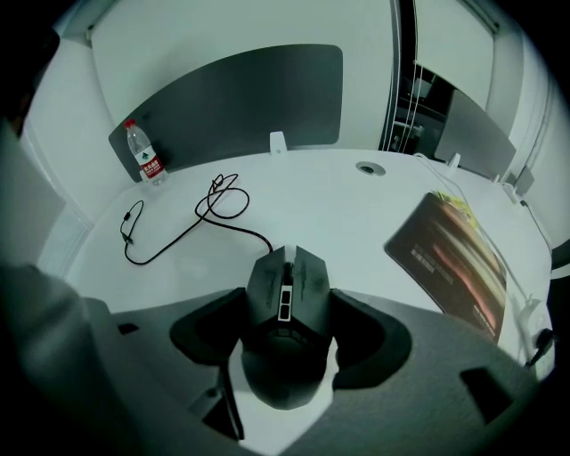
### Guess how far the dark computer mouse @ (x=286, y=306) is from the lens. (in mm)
89 millimetres.

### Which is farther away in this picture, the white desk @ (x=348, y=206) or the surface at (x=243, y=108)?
The surface at (x=243, y=108).

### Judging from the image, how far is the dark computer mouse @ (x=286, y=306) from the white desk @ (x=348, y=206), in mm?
157 millimetres.

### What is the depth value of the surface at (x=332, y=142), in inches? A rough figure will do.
12 inches.

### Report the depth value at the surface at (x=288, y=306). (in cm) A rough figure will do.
9 centimetres.

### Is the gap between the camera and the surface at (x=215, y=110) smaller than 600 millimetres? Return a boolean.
True

